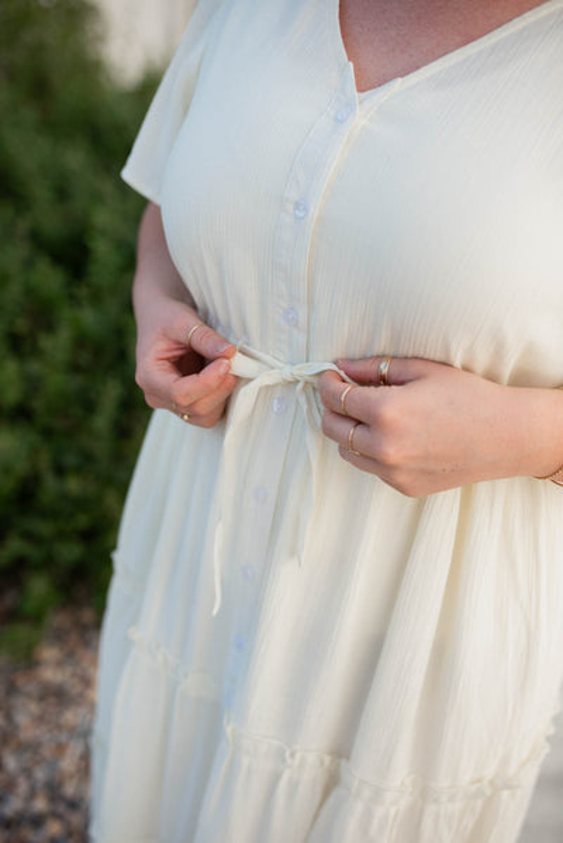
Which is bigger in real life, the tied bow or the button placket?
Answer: The button placket
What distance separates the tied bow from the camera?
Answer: 793 millimetres
